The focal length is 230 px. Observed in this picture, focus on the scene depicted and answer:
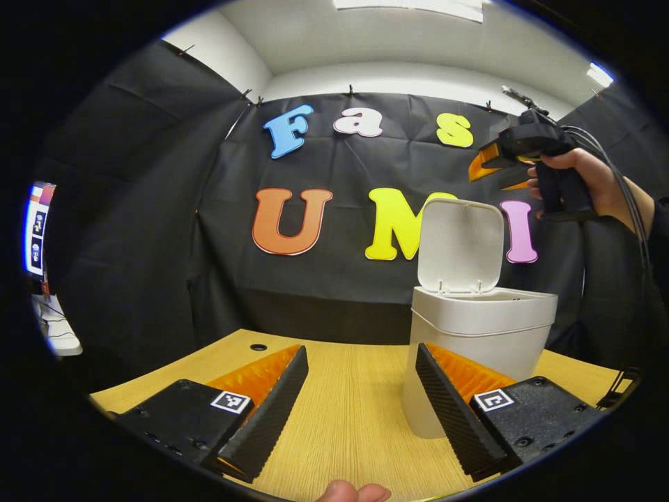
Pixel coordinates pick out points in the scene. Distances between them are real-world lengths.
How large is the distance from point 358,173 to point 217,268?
665mm

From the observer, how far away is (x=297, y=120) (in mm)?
841

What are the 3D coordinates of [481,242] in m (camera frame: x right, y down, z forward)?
(0.274, -0.019, 0.353)

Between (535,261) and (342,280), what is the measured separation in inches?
30.77

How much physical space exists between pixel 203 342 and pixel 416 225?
977 millimetres

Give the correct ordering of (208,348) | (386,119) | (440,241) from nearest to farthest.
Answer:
1. (440,241)
2. (208,348)
3. (386,119)

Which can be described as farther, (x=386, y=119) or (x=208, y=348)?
(x=386, y=119)

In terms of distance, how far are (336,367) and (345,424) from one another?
0.223 m

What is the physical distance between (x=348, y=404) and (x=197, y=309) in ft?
2.250

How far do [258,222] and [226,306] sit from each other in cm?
37.9

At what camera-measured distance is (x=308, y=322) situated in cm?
72.0

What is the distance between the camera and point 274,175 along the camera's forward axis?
81.9 cm

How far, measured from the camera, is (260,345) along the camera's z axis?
0.580 m

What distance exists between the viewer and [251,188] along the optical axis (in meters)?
0.813

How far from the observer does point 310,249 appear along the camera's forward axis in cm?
75.6

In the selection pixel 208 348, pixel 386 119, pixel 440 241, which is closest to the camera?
pixel 440 241

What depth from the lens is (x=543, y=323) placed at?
0.548ft

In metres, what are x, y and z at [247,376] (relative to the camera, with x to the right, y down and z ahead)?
(-0.048, 0.073, 0.093)

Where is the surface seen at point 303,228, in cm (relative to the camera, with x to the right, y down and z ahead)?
(-11.0, -9.0, 77.3)

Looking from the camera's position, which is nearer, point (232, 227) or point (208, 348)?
point (208, 348)

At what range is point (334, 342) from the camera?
69.8 centimetres

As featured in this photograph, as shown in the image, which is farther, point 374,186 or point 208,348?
point 374,186

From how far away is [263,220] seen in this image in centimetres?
78.6
